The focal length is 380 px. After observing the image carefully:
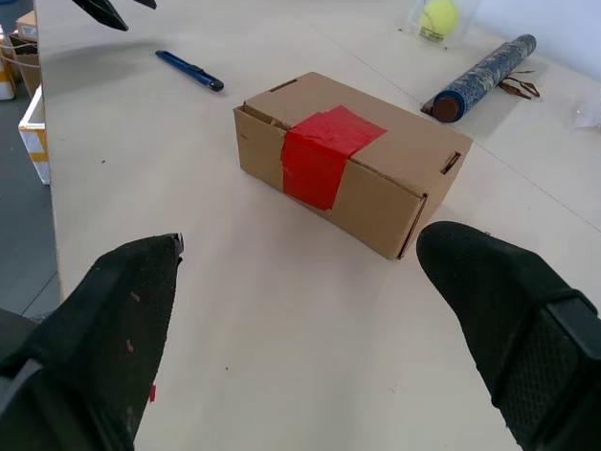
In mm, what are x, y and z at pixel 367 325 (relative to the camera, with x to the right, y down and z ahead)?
(37, 56, 212)

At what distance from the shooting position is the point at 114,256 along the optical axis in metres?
0.075

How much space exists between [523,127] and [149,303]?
46.8cm

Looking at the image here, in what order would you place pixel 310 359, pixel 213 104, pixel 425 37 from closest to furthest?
1. pixel 310 359
2. pixel 213 104
3. pixel 425 37

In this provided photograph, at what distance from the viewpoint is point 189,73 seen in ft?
1.318

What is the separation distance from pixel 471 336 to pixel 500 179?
30.2 cm

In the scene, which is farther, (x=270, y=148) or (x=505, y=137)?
(x=505, y=137)

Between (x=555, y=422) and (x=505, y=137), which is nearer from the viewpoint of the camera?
(x=555, y=422)

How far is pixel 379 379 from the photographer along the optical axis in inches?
7.49

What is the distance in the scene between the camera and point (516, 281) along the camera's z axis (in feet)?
0.221

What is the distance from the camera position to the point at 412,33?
61.1cm

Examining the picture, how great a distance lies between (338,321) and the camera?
0.692 feet

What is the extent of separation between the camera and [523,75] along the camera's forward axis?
1.799ft

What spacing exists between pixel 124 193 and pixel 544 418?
10.50 inches

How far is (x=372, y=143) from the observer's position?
0.244 m

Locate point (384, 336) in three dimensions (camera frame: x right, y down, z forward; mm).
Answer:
(46, 61, 208)

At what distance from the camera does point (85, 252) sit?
22.4 centimetres

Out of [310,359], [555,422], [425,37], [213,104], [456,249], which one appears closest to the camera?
[555,422]

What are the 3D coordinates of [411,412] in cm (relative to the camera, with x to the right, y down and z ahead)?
(5.3, 9.0, 18.0)

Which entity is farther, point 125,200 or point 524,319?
point 125,200

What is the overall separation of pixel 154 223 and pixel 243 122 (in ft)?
0.304

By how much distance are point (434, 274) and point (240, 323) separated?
0.130m

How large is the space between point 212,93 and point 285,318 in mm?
274
